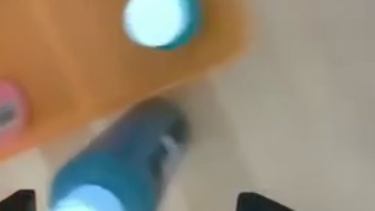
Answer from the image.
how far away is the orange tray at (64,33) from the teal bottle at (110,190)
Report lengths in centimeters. Around 17.3 centimeters, point to point.
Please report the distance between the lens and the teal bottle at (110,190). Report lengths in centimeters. It's roughly 17.8 centimeters from the lens.
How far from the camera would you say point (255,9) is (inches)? It's about 11.8 inches away.
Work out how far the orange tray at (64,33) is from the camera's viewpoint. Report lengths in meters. The depth is 0.316 meters.
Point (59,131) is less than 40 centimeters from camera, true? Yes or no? yes
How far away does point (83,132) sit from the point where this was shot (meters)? Maybe 0.329 meters.
